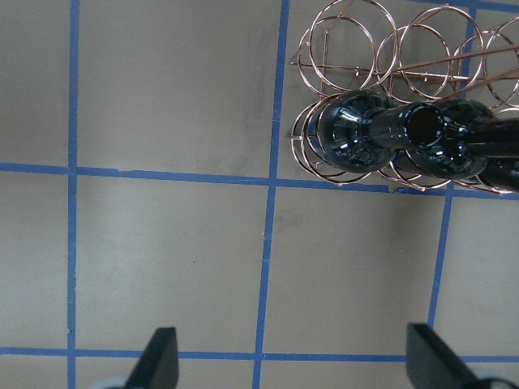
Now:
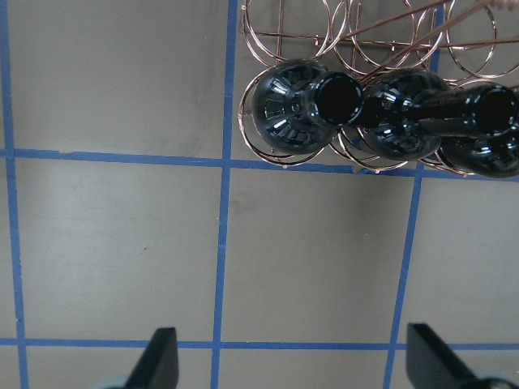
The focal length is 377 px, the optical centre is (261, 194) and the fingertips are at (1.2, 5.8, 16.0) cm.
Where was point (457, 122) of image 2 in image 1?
[515, 145]
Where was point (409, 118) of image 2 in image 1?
[464, 142]
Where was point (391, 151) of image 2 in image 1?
[441, 170]
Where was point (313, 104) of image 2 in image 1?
[403, 128]
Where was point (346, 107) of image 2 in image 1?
[431, 131]
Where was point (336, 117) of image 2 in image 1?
[425, 139]
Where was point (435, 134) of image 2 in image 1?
[485, 156]
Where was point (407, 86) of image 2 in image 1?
[456, 114]
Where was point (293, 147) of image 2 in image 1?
[354, 165]
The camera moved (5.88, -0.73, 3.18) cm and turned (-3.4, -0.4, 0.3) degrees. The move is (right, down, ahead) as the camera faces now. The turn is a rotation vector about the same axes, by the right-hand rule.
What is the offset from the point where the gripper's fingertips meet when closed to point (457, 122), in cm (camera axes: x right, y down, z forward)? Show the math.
Match in image 1: (515, 145)
Lens distortion: small
Without the rotation = (515, 145) rotated by (3.4, 0.4, -0.3) degrees = (521, 120)
Disparity in x = 521 - 457 = 64 px
Pixels from centre = 521 - 261 = 260 px
Depth = (focal length * move right - pixels from centre * move ahead) / disparity = (377 * 5.88 - 260 * 3.18) / 64 = (2216.76 - 826.8) / 64 = 1389.96 / 64 = 21.7 cm
Right of the camera = (x - centre x) * depth / focal length = (457 - 261) * 21.7 / 377 = 11.3 cm
Down from the camera = (y - centre y) * depth / focal length = (122 - 194) * 21.7 / 377 = -4.1 cm
From the fingertips = (right, down, depth) - fingertips = (11.3, -4.1, 21.7) - (1.2, 5.8, 16.0) = (10.1, -9.9, 5.7) cm
Between the fingers? no
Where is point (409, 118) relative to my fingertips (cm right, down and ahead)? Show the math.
Match in image 1: (464, 142)
Lens distortion: small
Without the rotation = (464, 142) rotated by (3.4, 0.4, -0.3) degrees = (469, 118)
Disparity in x = 469 - 409 = 60 px
Pixels from centre = 469 - 261 = 208 px
Depth = (focal length * move right - pixels from centre * move ahead) / disparity = (377 * 5.88 - 208 * 3.18) / 60 = (2216.76 - 661.44) / 60 = 1555.32 / 60 = 25.9 cm
Right of the camera = (x - centre x) * depth / focal length = (409 - 261) * 25.9 / 377 = 10.2 cm
Down from the camera = (y - centre y) * depth / focal length = (118 - 194) * 25.9 / 377 = -5.2 cm
From the fingertips = (right, down, depth) - fingertips = (10.2, -5.2, 25.9) - (1.2, 5.8, 16.0) = (9.0, -11.0, 9.9) cm
Between the fingers? no
